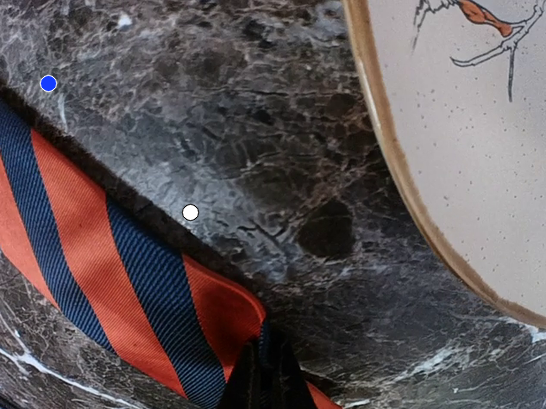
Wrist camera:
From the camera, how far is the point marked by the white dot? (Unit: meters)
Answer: 0.077 m
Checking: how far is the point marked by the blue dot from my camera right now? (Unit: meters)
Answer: 0.065 m
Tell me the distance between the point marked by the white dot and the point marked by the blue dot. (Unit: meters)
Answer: 0.060 m
